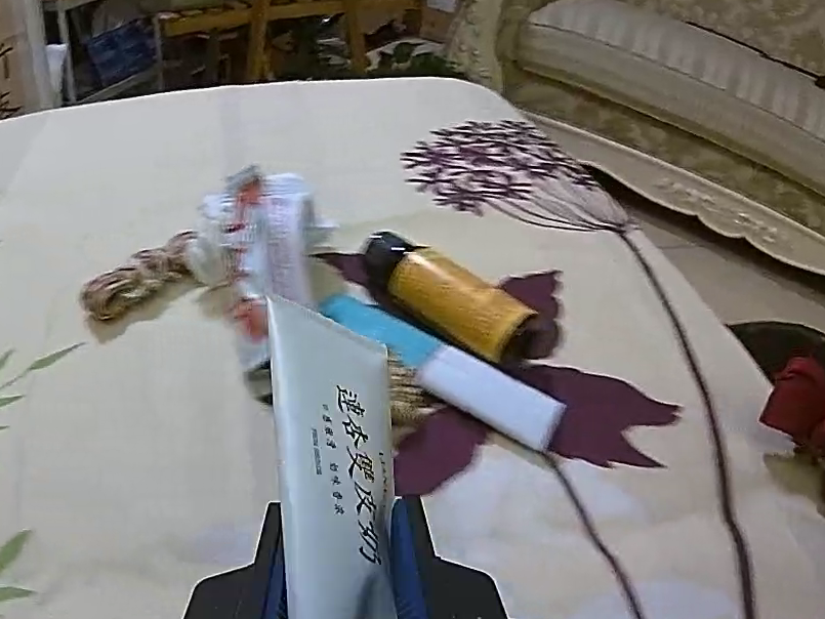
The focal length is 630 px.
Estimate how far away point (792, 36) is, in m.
1.345
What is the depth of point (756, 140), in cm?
114.8
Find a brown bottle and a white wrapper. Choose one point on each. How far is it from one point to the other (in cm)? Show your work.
Brown bottle: pixel (411, 278), depth ≈ 21.5 cm
White wrapper: pixel (331, 398), depth ≈ 12.9 cm
Difference across the image ≈ 4.5 cm
Depth difference = 21.5 - 12.9 = 8.6 cm
Distance = √(difference across the image² + depth difference²) = √(4.5² + 8.6²) = 9.7 cm
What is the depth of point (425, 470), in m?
0.179
